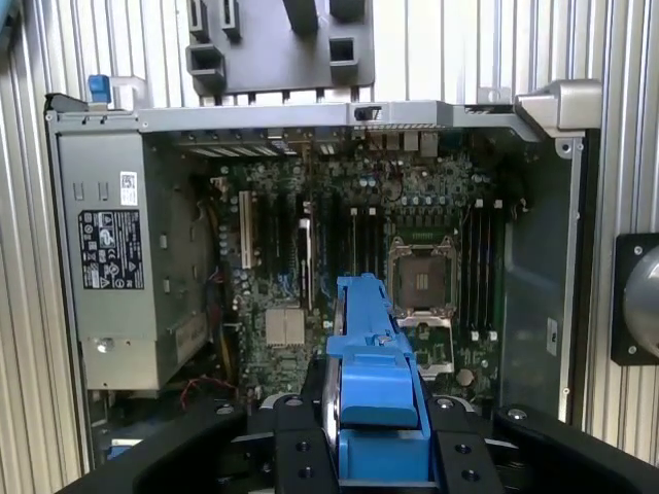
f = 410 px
How far back from the lens is the disk at <373, 359>?
12.4 cm
Is the spot at pixel <213, 60> out past 20 cm from the camera? (Y/N)
Y
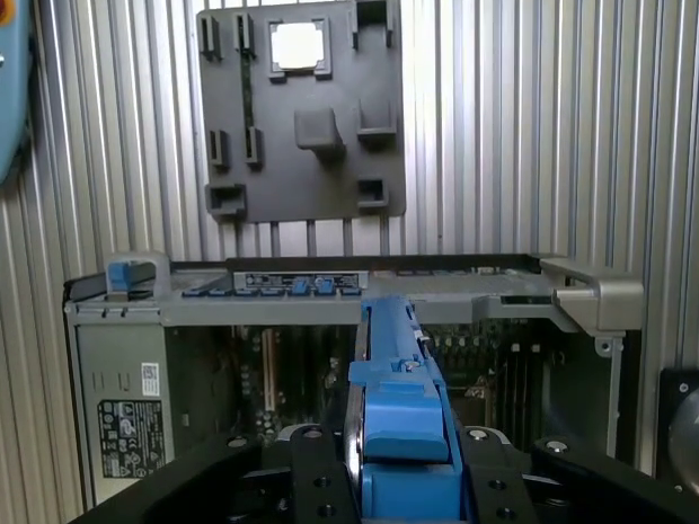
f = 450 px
How far back from the lens is the spot at pixel <161, 370>?
32.9 cm
Is the disk at <404, 375> out past 27 cm from the camera? (Y/N)
N
